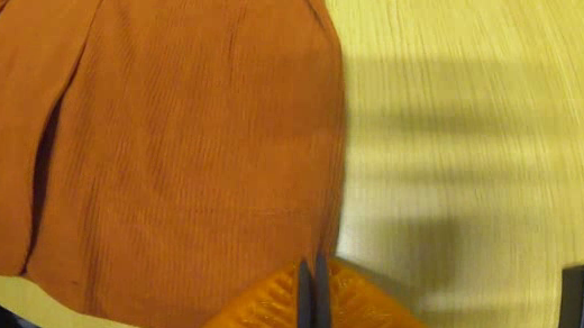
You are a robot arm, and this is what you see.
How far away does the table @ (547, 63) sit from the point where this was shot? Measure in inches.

6.6 inches

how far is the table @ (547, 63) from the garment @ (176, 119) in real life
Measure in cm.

22.2 centimeters

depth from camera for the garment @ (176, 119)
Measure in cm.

19.7 centimeters

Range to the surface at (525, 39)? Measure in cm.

17.5 centimeters

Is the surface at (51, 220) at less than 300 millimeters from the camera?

yes

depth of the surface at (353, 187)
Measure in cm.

17.0 centimeters

